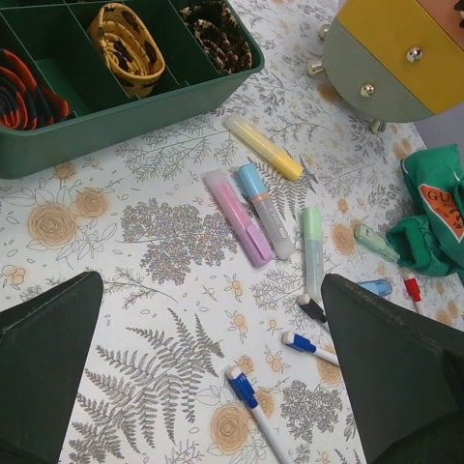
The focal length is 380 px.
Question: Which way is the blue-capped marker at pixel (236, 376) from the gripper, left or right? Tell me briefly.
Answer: Looks like right.

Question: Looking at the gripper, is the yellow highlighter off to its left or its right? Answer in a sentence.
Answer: The answer is right.

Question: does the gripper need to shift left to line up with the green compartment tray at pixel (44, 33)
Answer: Yes

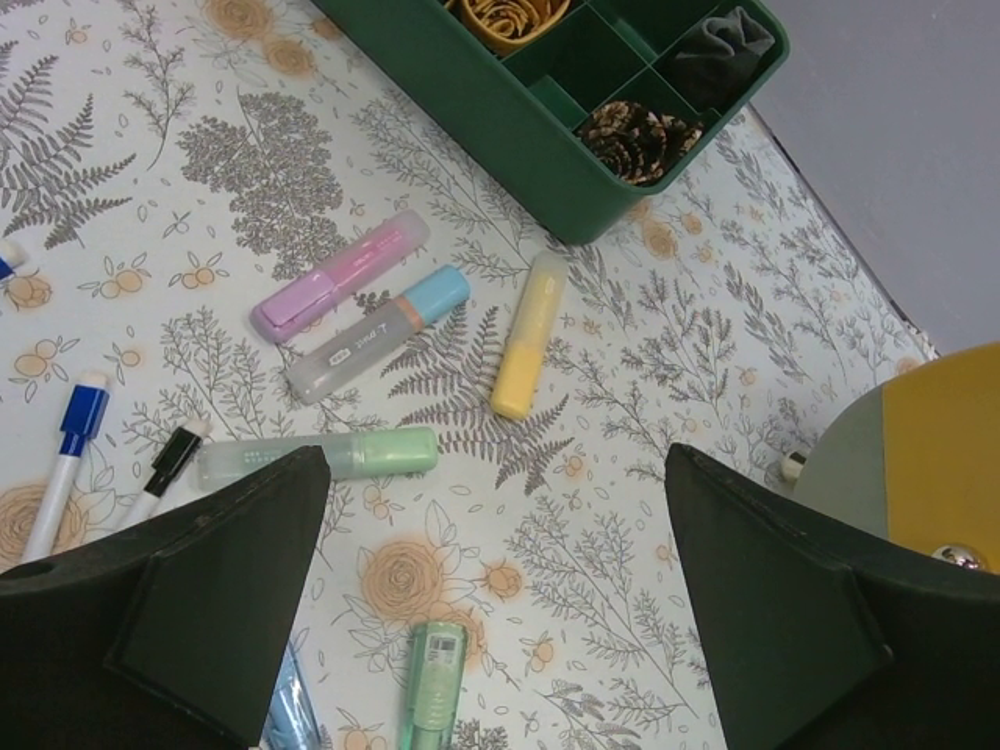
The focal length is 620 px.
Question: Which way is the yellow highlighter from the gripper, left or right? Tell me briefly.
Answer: Looks like right.

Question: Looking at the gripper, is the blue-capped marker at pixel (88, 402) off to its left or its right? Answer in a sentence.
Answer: The answer is left.

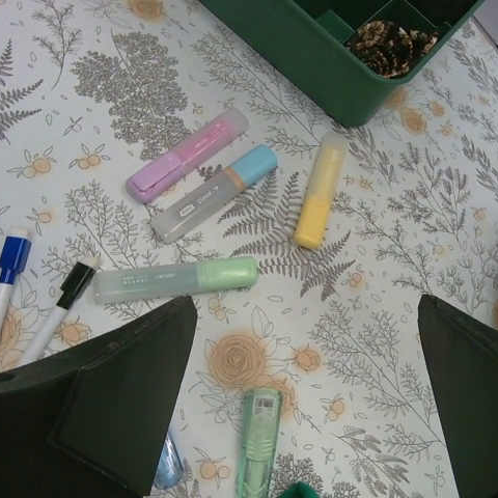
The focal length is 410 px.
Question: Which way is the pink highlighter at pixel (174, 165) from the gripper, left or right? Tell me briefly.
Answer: Looks like left.

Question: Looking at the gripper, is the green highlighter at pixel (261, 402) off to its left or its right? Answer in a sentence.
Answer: The answer is left.

